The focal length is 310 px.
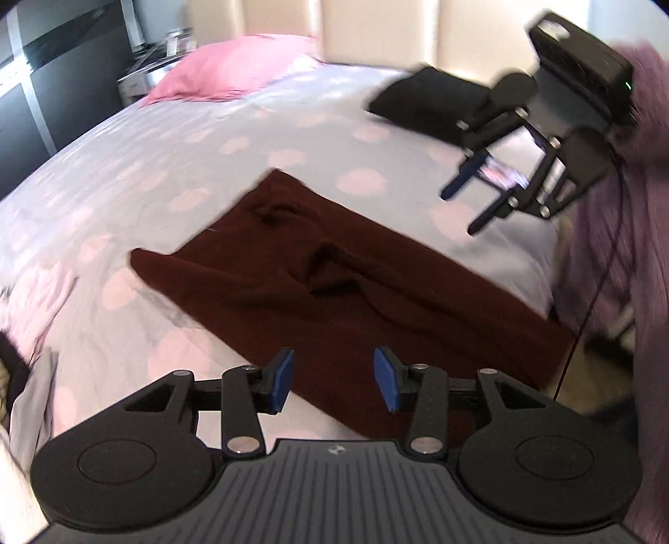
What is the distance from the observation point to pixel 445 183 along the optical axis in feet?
1.389

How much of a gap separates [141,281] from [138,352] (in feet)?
0.342

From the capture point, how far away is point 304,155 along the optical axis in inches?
19.70

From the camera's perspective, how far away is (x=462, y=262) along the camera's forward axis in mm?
323

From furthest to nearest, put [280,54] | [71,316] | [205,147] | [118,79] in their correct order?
[118,79], [280,54], [205,147], [71,316]

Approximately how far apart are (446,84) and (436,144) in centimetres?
16.1

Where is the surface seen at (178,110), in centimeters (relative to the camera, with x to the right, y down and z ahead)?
(-53.0, -56.5, 83.6)

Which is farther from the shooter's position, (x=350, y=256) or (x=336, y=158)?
(x=336, y=158)

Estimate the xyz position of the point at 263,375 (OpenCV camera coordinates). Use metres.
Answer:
(-0.025, 0.033, 0.102)

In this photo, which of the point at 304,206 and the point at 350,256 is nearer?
the point at 350,256

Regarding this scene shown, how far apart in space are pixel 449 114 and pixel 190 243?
1.529ft

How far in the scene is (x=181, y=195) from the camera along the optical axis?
1.487 feet

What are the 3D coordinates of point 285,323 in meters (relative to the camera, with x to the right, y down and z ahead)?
(-0.045, 0.040, 0.274)

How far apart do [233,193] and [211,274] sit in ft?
0.622

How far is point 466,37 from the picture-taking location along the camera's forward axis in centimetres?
68.0

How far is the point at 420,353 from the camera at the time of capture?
0.824 ft

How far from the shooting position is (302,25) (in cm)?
92.2

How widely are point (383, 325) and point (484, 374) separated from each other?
18.4 cm

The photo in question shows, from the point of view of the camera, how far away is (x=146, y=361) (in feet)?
0.855

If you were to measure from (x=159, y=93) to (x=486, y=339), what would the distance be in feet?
4.739

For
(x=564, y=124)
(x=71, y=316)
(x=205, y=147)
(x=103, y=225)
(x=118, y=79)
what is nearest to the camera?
(x=564, y=124)

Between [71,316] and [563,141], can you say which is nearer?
[563,141]

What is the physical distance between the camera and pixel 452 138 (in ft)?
1.590
